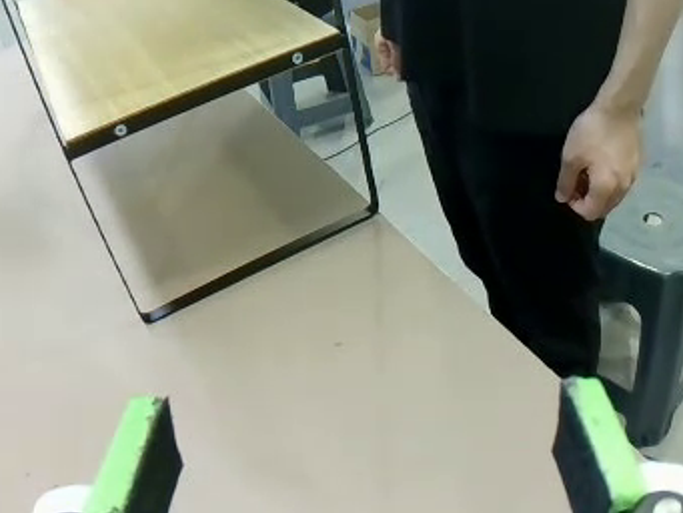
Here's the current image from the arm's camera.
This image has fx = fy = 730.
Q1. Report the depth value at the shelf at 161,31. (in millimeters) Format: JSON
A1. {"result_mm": 546}

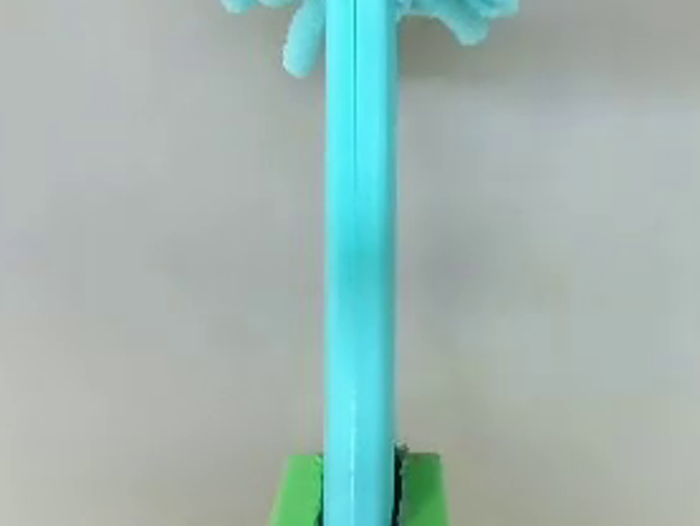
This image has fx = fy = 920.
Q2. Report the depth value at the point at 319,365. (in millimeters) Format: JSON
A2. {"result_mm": 260}

